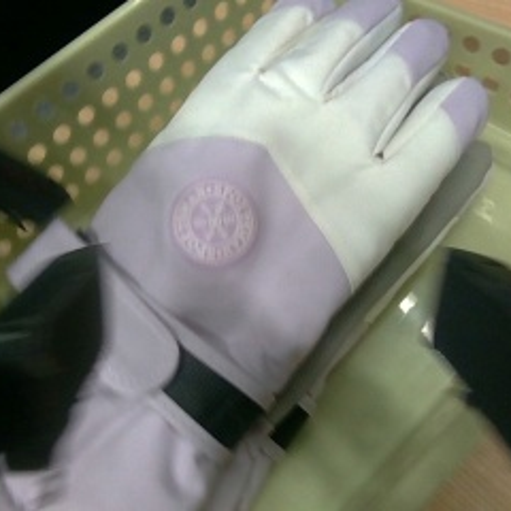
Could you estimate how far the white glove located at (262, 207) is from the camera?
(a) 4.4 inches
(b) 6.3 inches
b
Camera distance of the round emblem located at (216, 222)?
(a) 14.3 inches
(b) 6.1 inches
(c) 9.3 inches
b
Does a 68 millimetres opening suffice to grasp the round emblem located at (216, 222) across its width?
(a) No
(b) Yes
b
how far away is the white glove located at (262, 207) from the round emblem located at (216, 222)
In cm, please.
1.8 centimetres
